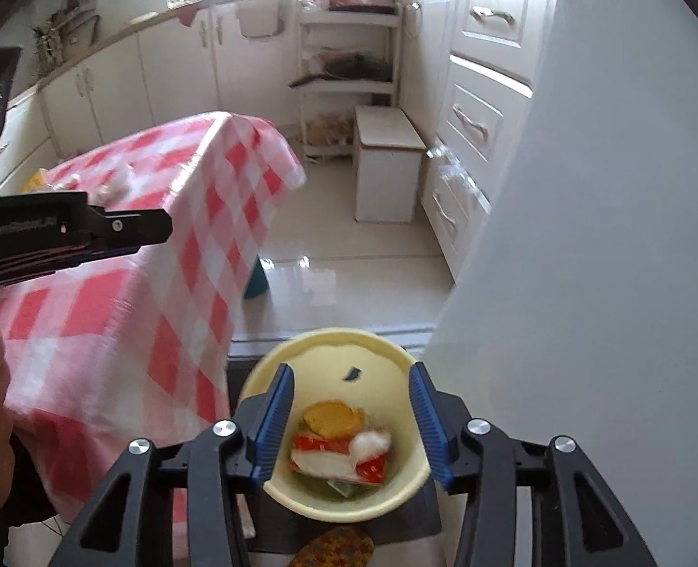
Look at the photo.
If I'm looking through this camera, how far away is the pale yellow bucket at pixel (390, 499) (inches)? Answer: 9.0
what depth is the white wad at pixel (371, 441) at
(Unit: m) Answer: 0.408
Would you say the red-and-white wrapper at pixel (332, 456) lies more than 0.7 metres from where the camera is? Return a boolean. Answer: false
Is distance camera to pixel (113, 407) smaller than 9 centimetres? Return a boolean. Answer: false
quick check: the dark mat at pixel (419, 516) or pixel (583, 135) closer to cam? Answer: pixel (583, 135)
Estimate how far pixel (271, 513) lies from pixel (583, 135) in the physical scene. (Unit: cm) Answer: 62.3
